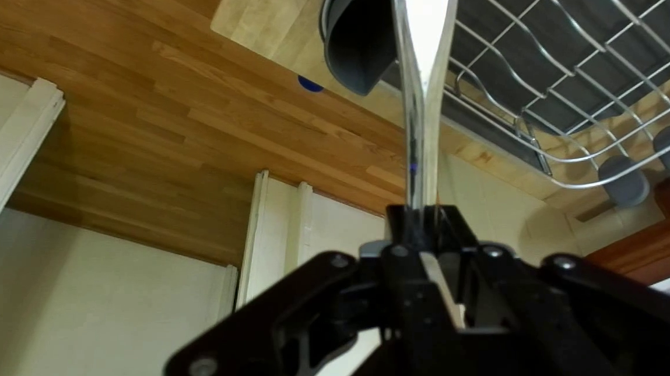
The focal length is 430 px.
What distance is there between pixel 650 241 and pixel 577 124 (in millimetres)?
159

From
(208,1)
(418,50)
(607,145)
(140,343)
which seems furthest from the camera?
(140,343)

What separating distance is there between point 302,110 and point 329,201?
0.53 m

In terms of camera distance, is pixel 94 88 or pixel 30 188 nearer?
pixel 94 88

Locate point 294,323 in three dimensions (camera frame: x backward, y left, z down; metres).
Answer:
(-0.097, 0.009, 0.031)

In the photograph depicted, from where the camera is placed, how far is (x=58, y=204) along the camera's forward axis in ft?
7.40

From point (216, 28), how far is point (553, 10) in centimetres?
32.1

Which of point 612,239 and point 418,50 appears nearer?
point 418,50

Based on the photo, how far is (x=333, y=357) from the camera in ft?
0.39

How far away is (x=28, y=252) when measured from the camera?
2.25 meters

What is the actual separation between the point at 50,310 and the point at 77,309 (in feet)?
0.39

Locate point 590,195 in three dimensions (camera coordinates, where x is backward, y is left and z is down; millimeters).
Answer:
(-650, -392, 11)

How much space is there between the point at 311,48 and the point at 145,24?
49.76 inches

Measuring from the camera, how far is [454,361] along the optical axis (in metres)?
0.07

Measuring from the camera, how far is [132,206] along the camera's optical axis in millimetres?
2257

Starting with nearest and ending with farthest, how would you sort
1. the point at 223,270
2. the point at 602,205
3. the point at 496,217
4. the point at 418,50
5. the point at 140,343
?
the point at 418,50, the point at 602,205, the point at 496,217, the point at 140,343, the point at 223,270

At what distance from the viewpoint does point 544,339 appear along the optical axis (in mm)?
84

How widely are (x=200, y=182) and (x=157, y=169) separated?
0.674 ft

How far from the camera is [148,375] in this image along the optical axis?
222.8cm

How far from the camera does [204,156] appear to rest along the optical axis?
1957 millimetres

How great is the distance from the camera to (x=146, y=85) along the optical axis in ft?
5.50

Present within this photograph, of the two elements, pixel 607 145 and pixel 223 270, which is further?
pixel 223 270

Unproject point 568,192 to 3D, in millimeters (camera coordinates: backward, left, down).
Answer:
(-645, -356, 7)
